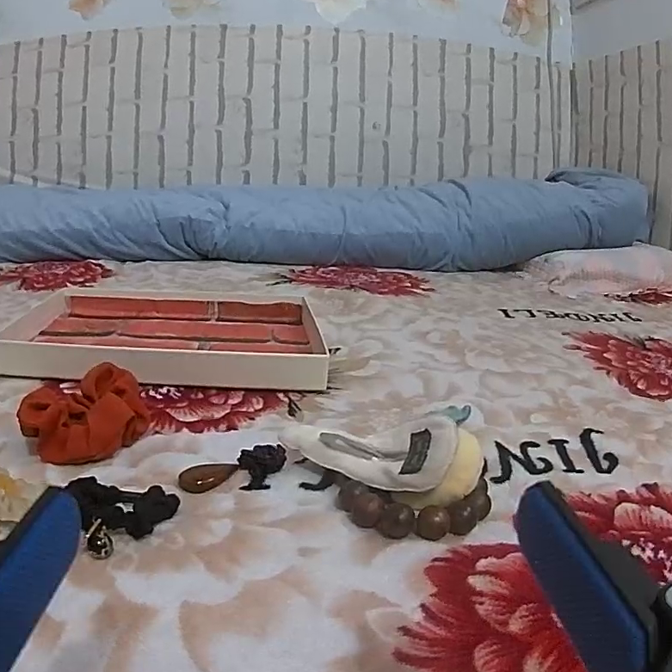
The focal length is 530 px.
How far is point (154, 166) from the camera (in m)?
1.449
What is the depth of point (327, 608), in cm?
21.8
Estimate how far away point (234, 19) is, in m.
1.337
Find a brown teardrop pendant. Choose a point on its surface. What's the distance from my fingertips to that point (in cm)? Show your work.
Where the fingertips would meet: at (300, 476), depth ≈ 12.9 cm
Brown teardrop pendant: at (200, 478), depth ≈ 32.4 cm
Ahead = object depth - fingertip depth = 32.4 - 12.9 = 19.5 cm
Right of the fingertips ≈ -6.1 cm
Down from the fingertips ≈ 5.8 cm
Straight-line distance = √(ahead² + right² + down²) = √(19.5² + (-6.1)² + 5.8²) = 21.2 cm
